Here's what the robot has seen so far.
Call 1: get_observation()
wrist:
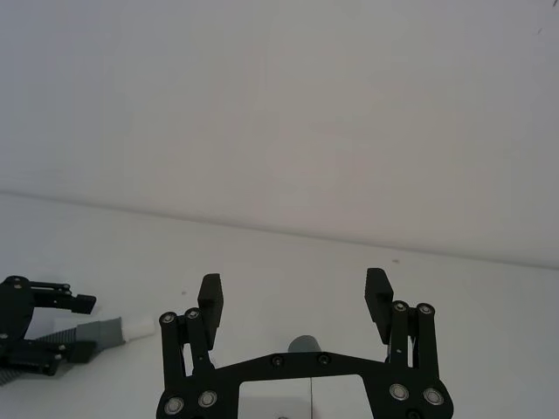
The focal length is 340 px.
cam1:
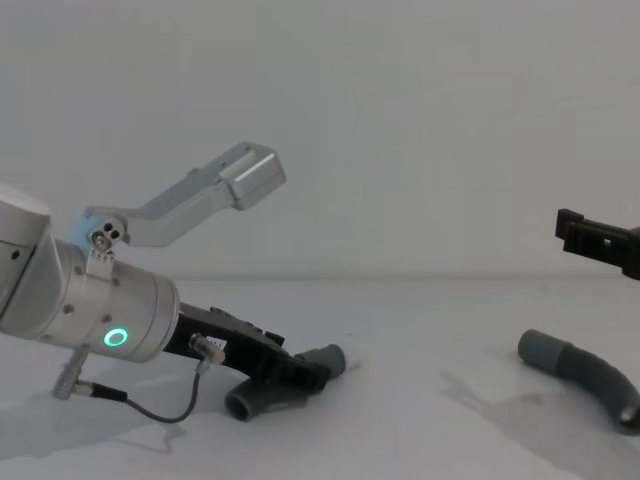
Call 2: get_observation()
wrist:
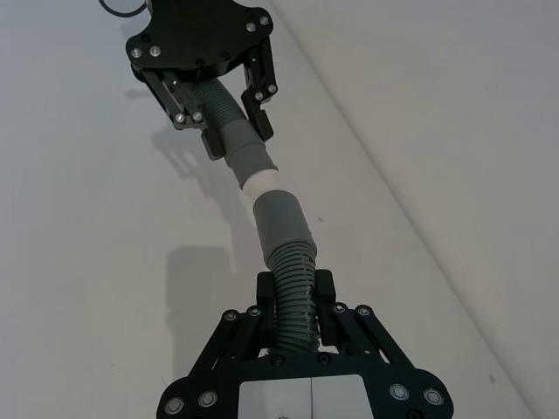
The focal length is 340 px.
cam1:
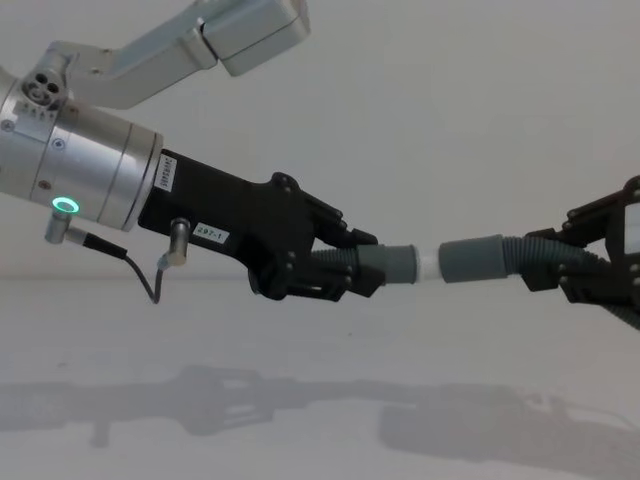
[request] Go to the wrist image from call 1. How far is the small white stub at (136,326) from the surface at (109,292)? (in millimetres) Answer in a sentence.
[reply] The estimated distance from the surface at (109,292) to the small white stub at (136,326) is 73 mm.
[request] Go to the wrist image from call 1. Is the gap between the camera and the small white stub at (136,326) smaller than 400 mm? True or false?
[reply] true
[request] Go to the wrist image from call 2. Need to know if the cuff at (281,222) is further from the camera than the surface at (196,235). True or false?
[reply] false
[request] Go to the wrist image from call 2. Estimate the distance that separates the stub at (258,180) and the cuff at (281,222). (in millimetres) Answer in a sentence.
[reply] The estimated distance from the cuff at (281,222) to the stub at (258,180) is 27 mm.
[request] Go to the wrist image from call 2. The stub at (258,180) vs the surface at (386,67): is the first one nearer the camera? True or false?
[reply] true
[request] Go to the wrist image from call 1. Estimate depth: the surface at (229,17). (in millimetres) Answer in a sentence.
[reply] Looking through the camera, the surface at (229,17) is about 395 mm away.
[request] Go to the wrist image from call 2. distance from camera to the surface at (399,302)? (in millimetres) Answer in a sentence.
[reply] From the lens, the surface at (399,302) is about 363 mm away.
